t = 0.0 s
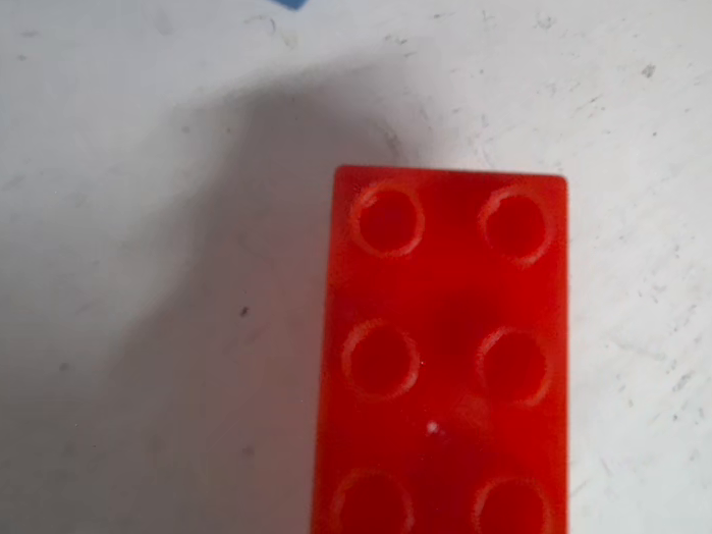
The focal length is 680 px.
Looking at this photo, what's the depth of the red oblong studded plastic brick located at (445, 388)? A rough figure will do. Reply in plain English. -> Judging by eye, the red oblong studded plastic brick located at (445, 388) is 0.09 m from the camera.
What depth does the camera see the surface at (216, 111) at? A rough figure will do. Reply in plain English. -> The distance between the lens and the surface at (216, 111) is 0.11 m.
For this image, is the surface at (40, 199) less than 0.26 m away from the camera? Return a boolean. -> True
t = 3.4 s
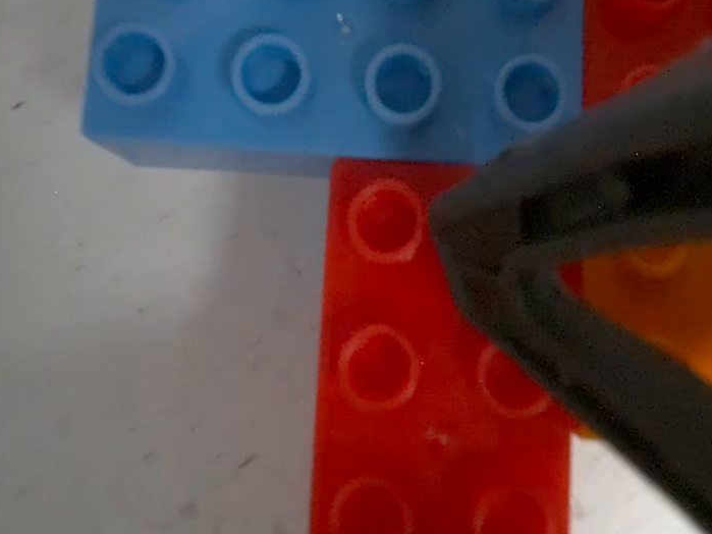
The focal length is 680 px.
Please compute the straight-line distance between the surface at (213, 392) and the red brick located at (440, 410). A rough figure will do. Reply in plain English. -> The direct distance between the surface at (213, 392) and the red brick located at (440, 410) works out to 0.05 m.
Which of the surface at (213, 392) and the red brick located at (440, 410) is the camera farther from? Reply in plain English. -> Between the surface at (213, 392) and the red brick located at (440, 410), the one lying at greater depth is the surface at (213, 392).
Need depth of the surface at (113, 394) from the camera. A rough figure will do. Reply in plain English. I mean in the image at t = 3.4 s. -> Judging by eye, the surface at (113, 394) is 0.13 m from the camera.
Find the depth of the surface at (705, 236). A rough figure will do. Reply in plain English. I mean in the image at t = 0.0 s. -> The camera is separated from the surface at (705, 236) by 0.15 m.
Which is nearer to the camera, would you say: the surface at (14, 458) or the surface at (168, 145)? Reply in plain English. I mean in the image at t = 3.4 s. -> Depth-wise, of the surface at (14, 458) and the surface at (168, 145), the nearer is the surface at (168, 145).
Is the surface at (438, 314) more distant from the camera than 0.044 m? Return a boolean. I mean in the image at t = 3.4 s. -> True
